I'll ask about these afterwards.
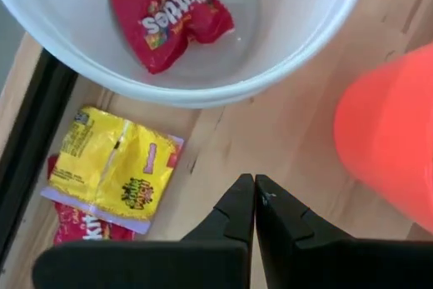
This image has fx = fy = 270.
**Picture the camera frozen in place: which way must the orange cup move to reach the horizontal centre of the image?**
Left.

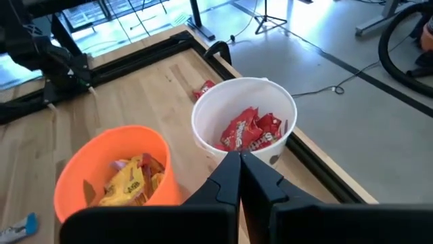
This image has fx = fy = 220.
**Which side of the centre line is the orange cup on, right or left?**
Left.

